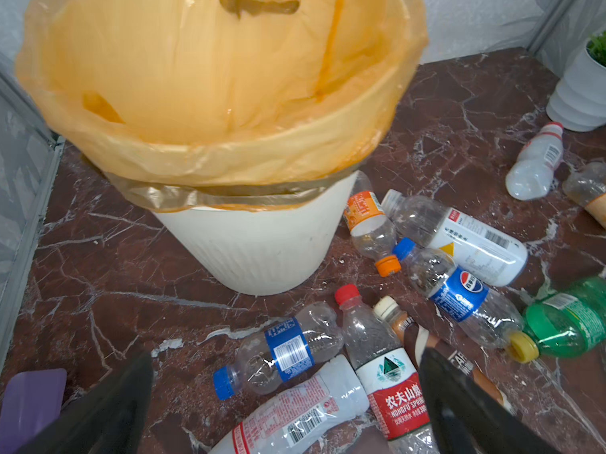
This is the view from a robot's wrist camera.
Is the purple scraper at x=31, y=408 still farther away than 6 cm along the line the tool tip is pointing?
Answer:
Yep.
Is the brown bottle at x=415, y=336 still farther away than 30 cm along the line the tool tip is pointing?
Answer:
Nope.
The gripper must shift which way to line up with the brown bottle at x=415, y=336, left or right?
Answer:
Right.
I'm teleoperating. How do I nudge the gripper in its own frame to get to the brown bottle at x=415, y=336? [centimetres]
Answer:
Right: 15.8 cm, down: 18.3 cm, forward: 16.3 cm.
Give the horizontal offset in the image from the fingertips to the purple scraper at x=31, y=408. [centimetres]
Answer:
Left: 29.4 cm.
